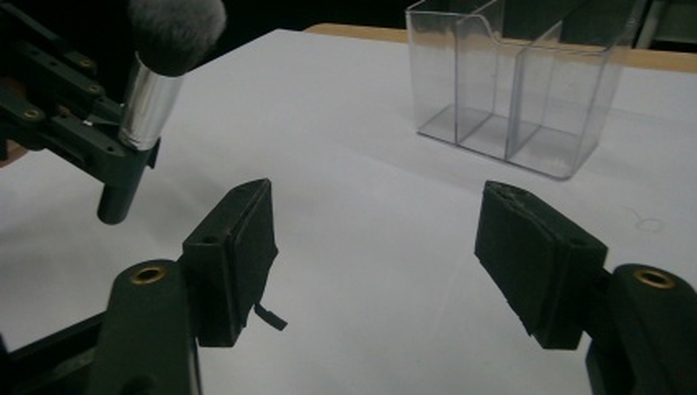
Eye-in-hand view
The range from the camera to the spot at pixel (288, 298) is 0.209 meters.
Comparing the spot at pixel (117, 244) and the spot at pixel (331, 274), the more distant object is the spot at pixel (117, 244).
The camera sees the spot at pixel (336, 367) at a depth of 0.174 meters.
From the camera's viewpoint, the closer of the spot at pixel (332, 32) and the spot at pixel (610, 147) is the spot at pixel (610, 147).
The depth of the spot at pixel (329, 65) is 0.469 meters.
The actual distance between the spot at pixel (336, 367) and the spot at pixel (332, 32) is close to 0.601 meters.
